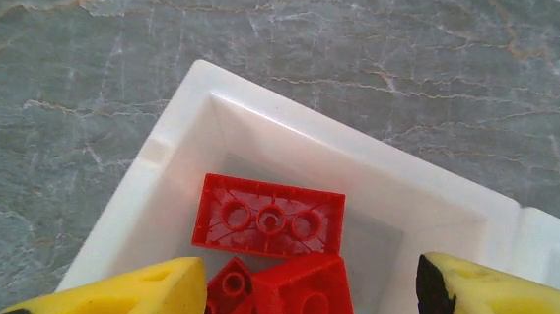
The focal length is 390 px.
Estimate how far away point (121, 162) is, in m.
0.196
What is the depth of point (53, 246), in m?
0.181
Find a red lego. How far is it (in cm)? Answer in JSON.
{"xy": [250, 217], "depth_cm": 16.8}
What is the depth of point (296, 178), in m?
0.184
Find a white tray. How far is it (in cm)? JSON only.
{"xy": [224, 125], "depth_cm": 14.8}
